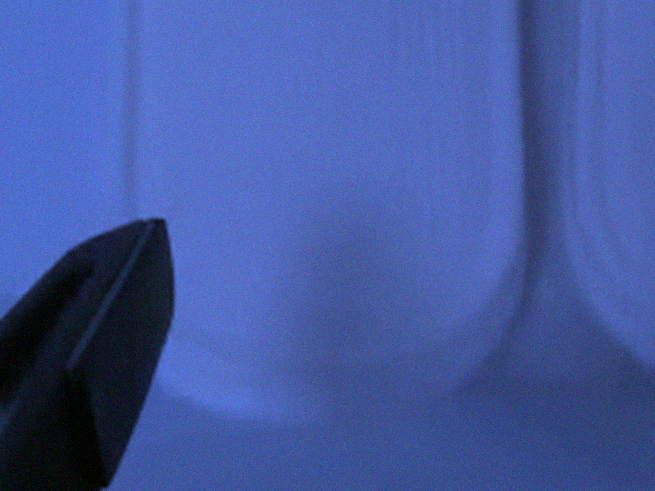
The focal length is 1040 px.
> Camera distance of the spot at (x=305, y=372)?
About 0.178 meters from the camera.
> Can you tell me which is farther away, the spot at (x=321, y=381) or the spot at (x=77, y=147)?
That would be the spot at (x=77, y=147).
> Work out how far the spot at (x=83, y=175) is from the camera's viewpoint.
Roughly 0.209 meters from the viewpoint.
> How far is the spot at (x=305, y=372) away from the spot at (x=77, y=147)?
Around 0.069 meters.
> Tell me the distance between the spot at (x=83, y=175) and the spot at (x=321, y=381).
roughly 0.066 meters
